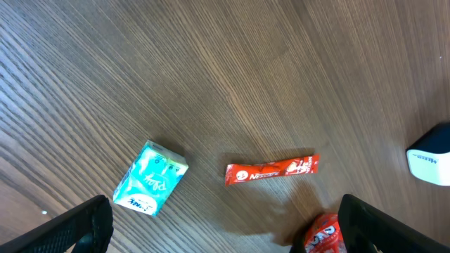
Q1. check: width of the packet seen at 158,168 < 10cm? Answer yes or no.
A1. yes

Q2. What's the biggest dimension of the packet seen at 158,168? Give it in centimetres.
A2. I'd put the packet seen at 158,168 at 7.4cm.

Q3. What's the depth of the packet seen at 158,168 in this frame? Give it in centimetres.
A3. The depth is 24.4cm.

